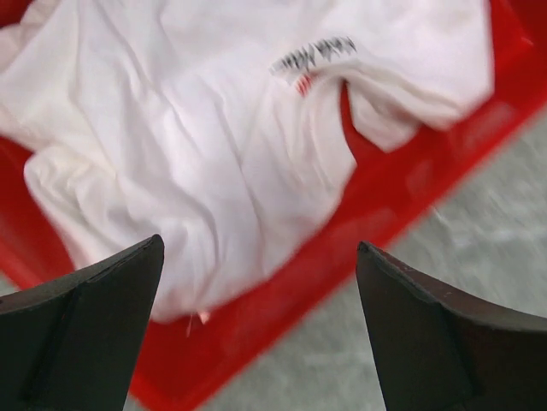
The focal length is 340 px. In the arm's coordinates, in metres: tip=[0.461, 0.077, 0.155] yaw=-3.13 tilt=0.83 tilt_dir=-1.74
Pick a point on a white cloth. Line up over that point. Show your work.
White cloth: at (172, 119)
Going straight down, the gripper lands at: (237, 219)
Gap right in the image: about -0.048 m
Gap up in the image: about 0.075 m
Image right, in the arm's axes = (cos(yaw), sin(yaw)) = (cos(-3.13), sin(-3.13)) = (-1.000, -0.012)
Image up, in the arm's axes = (-sin(yaw), cos(yaw)) = (0.012, -1.000)
Move = gap right * image right + gap up * image up = -0.048 * (-1.000, -0.012) + 0.075 * (0.012, -1.000) = (0.049, -0.074) m
Target = tip + move = (0.461, 0.077) + (0.049, -0.074) = (0.510, 0.003) m
Length of the move = sqrt(0.049^2 + (-0.074)^2) = 0.089 m
Lined up before the move (within 0.02 m)? 0.089 >= 0.02, so no
